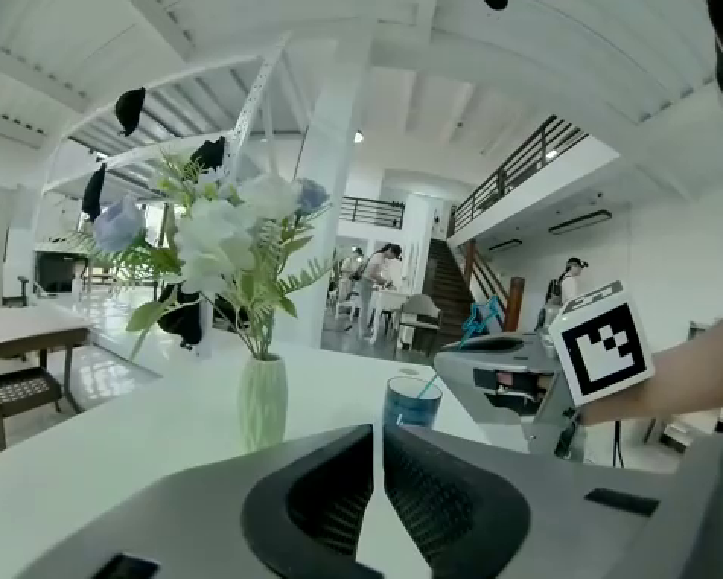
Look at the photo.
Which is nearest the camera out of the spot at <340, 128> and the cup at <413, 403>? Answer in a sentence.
Of the cup at <413, 403> and the spot at <340, 128>, the one nearer the lens is the cup at <413, 403>.
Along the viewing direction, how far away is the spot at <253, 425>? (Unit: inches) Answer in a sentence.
Looking through the camera, the spot at <253, 425> is about 8.3 inches away.
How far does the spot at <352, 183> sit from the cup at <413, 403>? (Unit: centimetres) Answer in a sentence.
Going straight from the cup at <413, 403> to the spot at <352, 183> covers 762.5 centimetres.
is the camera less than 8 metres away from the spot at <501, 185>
Yes
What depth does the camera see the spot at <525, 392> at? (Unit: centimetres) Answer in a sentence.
The spot at <525, 392> sits 15.3 centimetres from the camera.
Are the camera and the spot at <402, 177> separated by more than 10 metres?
No
